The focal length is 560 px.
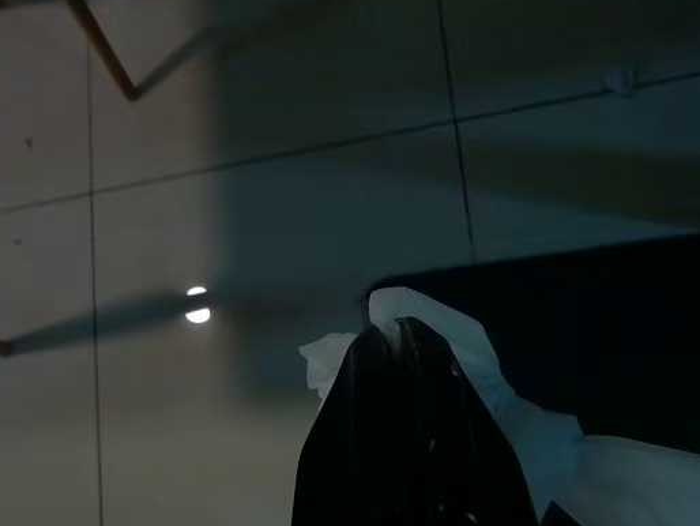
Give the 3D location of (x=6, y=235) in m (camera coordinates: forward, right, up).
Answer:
(0.928, -0.586, 0.047)

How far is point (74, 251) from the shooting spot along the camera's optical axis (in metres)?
0.888

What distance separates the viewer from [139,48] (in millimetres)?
891

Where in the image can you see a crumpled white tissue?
(501, 404)

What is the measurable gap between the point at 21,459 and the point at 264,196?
578 millimetres

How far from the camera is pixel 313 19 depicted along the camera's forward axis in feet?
2.762

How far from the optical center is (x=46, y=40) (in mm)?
935

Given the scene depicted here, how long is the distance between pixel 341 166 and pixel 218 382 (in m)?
0.361

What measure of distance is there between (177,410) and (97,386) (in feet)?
0.479

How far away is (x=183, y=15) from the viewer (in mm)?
880

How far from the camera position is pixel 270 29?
852 mm

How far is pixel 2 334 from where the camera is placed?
90.8 cm

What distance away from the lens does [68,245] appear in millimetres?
891

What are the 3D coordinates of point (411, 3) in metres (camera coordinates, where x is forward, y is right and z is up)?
(0.812, 0.091, 0.381)

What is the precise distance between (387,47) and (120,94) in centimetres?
43.8
